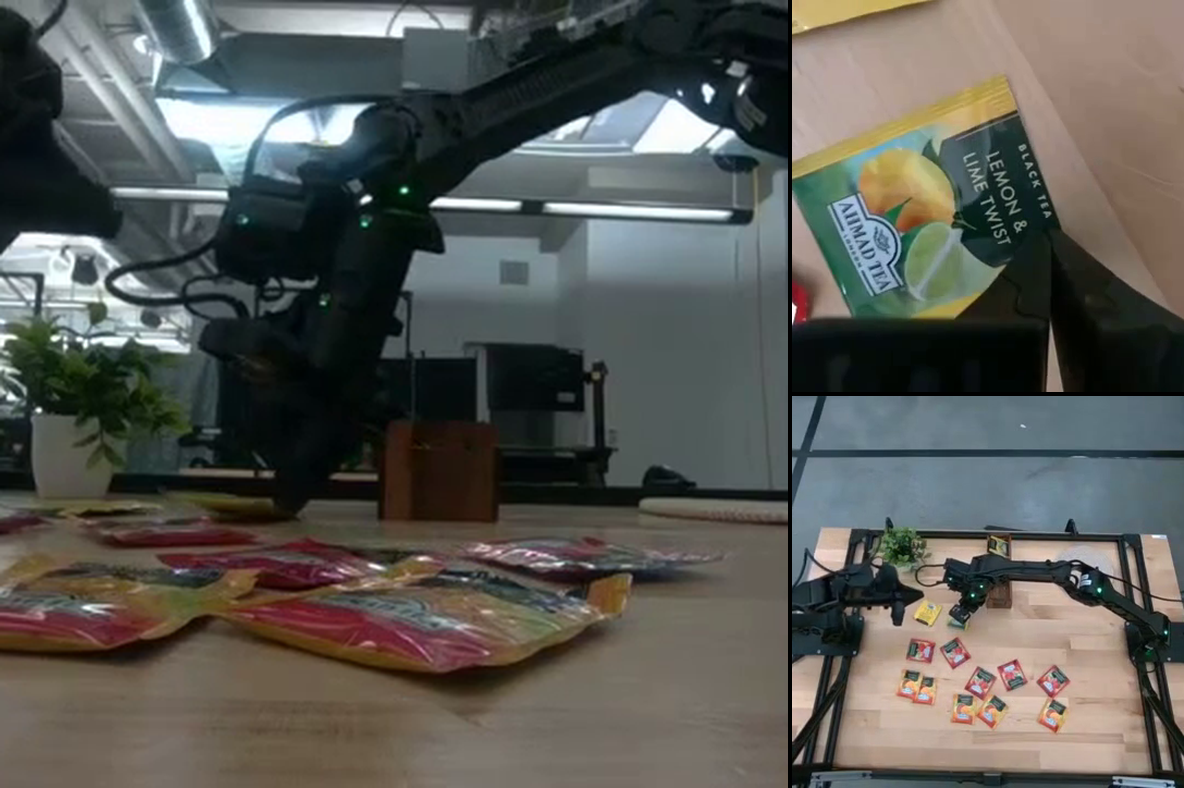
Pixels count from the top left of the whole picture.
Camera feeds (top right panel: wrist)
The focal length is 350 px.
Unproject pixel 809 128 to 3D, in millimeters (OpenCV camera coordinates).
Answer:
(-62, -23, 127)

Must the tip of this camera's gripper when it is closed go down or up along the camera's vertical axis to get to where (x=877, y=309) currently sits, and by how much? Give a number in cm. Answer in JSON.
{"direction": "down", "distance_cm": 2.1}

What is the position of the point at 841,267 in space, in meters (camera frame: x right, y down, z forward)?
(-0.051, 0.025, 0.128)

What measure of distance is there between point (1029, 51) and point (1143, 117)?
3.6 centimetres

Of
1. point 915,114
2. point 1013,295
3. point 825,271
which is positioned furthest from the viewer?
point 825,271

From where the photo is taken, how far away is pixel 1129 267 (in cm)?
10.2

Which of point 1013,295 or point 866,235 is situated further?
point 866,235

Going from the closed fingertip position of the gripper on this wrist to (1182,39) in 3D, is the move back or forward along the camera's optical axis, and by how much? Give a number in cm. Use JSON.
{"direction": "back", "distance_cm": 2.2}

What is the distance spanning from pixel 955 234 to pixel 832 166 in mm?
49

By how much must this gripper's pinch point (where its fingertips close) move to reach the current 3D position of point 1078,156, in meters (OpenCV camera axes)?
(0.008, -0.029, -0.008)

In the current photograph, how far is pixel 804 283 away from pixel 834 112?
6.8cm

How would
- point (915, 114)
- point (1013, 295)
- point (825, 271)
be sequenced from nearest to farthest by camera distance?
point (1013, 295), point (915, 114), point (825, 271)

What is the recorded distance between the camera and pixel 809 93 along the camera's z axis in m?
0.124

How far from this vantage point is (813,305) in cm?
14.3

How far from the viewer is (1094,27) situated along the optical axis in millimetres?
92

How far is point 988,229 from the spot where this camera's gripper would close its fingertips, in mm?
20

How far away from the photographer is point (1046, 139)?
102mm

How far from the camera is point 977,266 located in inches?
4.46

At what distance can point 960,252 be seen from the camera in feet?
0.375

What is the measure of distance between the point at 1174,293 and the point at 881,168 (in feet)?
0.322

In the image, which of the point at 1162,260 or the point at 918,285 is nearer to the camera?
the point at 1162,260

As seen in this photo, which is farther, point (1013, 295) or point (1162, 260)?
point (1162, 260)

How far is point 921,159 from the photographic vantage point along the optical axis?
113 millimetres

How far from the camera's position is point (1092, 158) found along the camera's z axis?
9.9 centimetres

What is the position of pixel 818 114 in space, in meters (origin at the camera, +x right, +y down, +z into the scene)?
(-0.058, -0.028, 0.125)

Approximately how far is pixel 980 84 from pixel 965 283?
6.2 centimetres
